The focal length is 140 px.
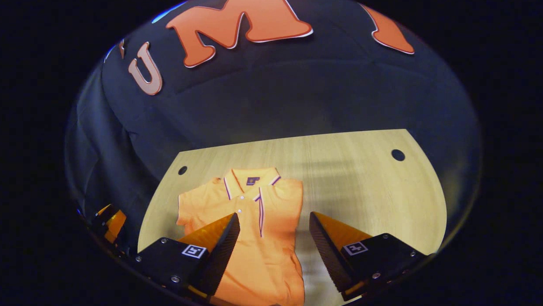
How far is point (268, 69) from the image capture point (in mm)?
304

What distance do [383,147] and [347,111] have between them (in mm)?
191

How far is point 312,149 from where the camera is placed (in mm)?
452

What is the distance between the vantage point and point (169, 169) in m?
0.572

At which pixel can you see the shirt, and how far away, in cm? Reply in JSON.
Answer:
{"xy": [260, 232], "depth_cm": 27.7}

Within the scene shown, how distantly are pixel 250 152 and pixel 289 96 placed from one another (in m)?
0.267

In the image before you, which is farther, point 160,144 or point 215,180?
point 160,144

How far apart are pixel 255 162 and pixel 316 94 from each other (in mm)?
312

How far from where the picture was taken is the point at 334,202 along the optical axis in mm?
292

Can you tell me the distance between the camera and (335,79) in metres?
0.295

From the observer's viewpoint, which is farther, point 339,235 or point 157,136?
point 157,136

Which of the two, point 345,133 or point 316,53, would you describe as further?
point 345,133

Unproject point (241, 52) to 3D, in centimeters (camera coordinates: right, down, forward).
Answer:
(-7.4, -29.0, 26.2)

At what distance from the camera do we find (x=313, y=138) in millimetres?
490

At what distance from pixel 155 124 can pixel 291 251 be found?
0.770 m

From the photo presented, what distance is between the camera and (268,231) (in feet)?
0.900

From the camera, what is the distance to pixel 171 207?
384 millimetres

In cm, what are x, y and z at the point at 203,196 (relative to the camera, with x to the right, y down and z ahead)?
(-21.8, 15.7, 39.3)
